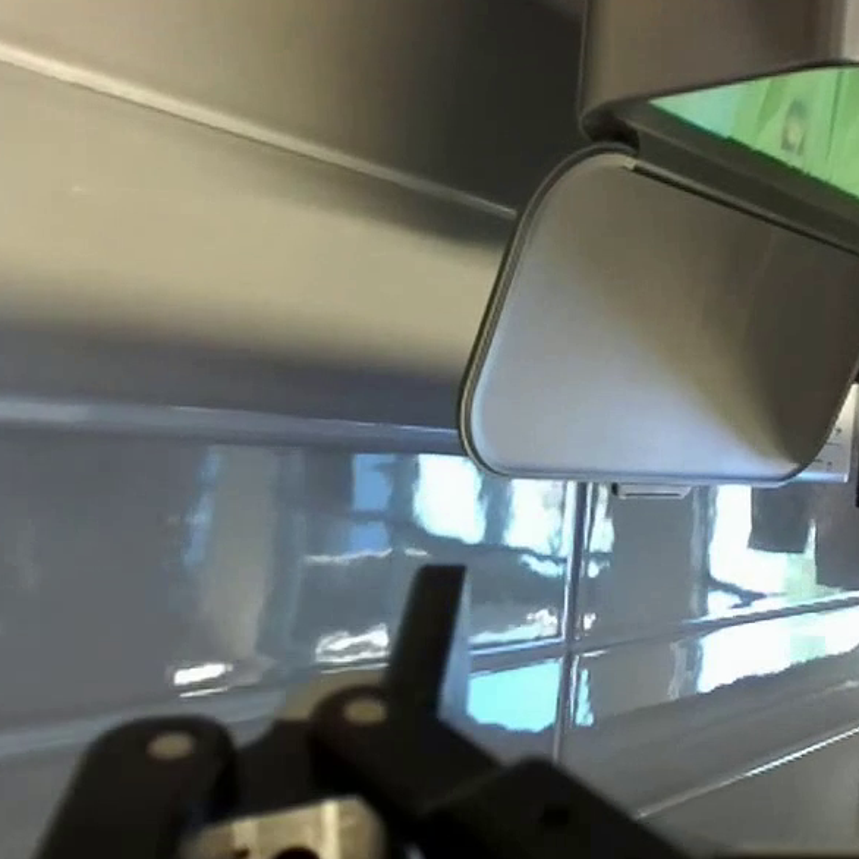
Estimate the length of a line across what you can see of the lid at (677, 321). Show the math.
Physical size ≈ 10.9 cm
Endpoints: (612, 483), (725, 206)
Size in pixels = √((725 − 612)² + (483 − 206)²) = 299 px
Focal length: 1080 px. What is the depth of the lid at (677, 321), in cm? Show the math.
Distance from the camera = focal length × physical size ÷ size in pixels = 1080 × 10.9 ÷ 299 = 39.4 cm
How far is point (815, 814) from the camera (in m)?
0.85
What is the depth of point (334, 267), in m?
0.42
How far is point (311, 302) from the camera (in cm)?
41.1
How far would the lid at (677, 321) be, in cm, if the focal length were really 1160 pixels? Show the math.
Distance from the camera = focal length × physical size ÷ size in pixels = 1160 × 10.9 ÷ 299 = 42.3 cm
